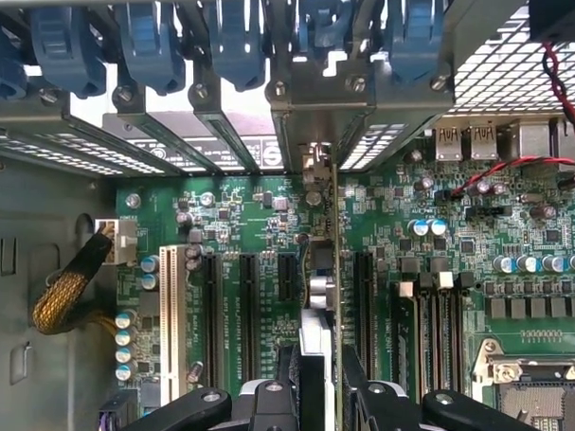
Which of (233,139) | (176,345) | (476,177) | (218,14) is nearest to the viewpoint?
(218,14)

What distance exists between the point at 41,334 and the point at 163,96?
0.128 m

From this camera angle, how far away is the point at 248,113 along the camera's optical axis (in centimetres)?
10.3

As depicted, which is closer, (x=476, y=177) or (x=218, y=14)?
(x=218, y=14)

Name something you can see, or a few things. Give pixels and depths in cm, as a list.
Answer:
- gpu (325, 288): 14.3 cm
- blue retention clips (236, 42): 8.3 cm
- green motherboard (440, 260): 19.9 cm

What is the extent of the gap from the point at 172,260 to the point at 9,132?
10.1 cm

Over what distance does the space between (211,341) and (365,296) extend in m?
0.087

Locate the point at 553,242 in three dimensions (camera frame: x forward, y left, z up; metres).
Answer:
(0.201, -0.145, -0.015)

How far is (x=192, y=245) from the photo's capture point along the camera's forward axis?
0.204 metres

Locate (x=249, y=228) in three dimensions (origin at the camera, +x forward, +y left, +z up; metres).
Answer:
(0.207, 0.021, -0.007)

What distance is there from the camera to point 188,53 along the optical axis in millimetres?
93

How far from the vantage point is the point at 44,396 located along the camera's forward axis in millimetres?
159

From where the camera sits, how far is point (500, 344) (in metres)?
0.199

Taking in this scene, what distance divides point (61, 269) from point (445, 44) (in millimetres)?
179

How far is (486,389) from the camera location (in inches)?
7.81

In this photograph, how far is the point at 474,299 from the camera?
7.92 inches

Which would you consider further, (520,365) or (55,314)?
(520,365)

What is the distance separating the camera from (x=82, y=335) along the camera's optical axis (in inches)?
7.31
